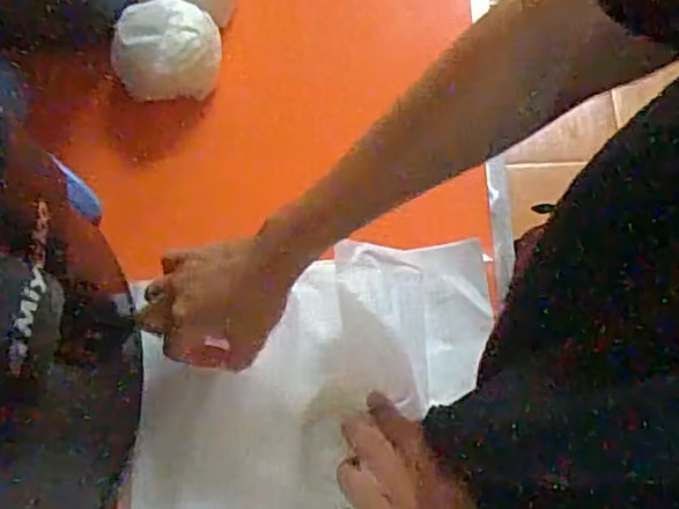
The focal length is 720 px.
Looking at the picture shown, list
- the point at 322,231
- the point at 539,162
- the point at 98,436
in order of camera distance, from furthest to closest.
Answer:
the point at 98,436, the point at 322,231, the point at 539,162

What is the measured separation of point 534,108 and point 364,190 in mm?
112

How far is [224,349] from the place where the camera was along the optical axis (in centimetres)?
49.3

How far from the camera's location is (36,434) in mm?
499

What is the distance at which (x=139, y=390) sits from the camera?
0.525 metres

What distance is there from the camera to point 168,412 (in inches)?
20.54

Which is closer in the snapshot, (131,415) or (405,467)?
(405,467)

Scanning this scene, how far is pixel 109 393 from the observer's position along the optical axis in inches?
20.41

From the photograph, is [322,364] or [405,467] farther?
[322,364]

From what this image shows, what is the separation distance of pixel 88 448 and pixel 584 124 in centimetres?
38.9

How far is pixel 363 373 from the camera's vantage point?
52.4 cm

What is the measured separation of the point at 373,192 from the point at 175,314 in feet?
0.515

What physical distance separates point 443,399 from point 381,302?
0.082 meters

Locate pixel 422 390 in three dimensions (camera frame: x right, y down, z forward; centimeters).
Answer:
(6.0, 9.8, 51.9)

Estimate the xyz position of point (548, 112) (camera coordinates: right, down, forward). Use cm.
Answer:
(11.4, -7.7, 39.1)

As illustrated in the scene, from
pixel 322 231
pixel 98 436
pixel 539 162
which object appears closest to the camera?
pixel 539 162

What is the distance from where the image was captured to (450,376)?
520mm

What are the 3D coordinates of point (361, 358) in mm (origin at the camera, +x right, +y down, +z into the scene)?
(16, 75, 526)

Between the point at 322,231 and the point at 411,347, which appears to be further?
the point at 411,347

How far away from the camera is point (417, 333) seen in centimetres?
52.7

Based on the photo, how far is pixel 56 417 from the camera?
50.6cm

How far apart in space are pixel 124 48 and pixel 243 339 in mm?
259

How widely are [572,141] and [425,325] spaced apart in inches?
7.40
